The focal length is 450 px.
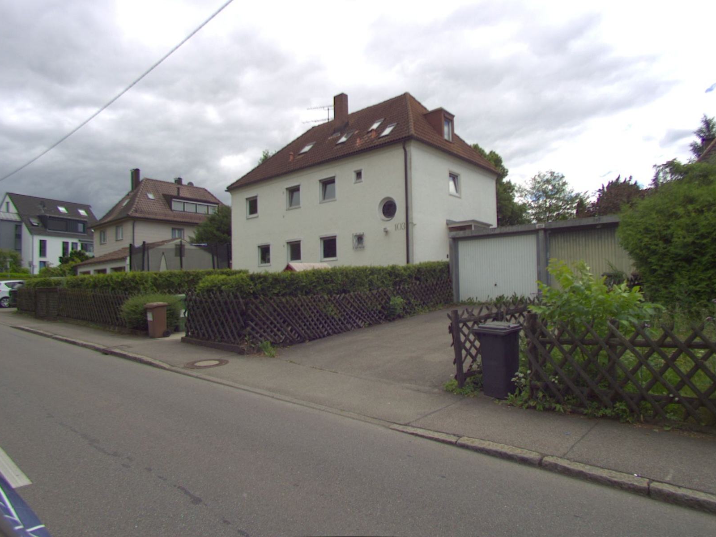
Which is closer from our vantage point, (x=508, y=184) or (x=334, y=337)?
(x=334, y=337)

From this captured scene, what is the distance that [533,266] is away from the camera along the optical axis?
1394cm

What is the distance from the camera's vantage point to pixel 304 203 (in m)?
22.9

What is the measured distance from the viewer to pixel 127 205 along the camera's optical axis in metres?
40.0

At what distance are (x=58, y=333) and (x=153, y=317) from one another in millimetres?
4047

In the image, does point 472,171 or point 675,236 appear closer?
point 675,236

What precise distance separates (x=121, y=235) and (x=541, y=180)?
45191 millimetres

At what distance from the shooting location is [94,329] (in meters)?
14.1

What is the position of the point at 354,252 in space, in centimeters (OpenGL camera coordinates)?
(-18, 74, -2062)

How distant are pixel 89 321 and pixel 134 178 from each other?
3062cm

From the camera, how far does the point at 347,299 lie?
11327mm

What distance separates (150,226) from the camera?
125ft

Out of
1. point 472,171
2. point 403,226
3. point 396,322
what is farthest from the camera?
point 472,171

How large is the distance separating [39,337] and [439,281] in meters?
12.5

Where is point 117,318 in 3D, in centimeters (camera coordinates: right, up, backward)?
(-728, -147, -1341)

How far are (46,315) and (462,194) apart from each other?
19.3 metres

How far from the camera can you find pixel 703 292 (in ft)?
24.3

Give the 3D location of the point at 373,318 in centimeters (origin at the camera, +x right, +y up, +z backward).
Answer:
(43, -132, -1206)

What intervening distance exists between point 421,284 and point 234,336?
6.72 metres

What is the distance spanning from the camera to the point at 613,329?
4924 millimetres

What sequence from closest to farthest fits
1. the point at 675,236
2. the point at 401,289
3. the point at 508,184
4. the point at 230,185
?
the point at 675,236
the point at 401,289
the point at 230,185
the point at 508,184

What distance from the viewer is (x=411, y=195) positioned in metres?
18.6

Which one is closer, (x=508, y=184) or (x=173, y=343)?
(x=173, y=343)
